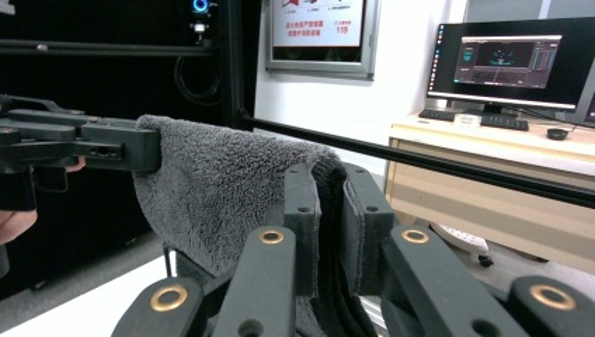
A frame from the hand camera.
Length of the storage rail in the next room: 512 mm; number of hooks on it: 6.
Give me the range from the camera to the poster at pixel (319,32). Use m.
Answer:
About 1.4 m.
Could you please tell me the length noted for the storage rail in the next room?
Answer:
The storage rail in the next room is noted as 512 mm long.
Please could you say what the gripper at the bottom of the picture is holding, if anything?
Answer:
A fluffy grey cloth
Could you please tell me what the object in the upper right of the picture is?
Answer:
It is a computer monitor with a dark window open on its screen.
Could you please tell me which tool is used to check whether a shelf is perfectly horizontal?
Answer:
A spirit level
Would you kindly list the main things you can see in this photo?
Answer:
Grey cloth, gripper jaws, monitor, keyboard, desk, framed poster, black bars
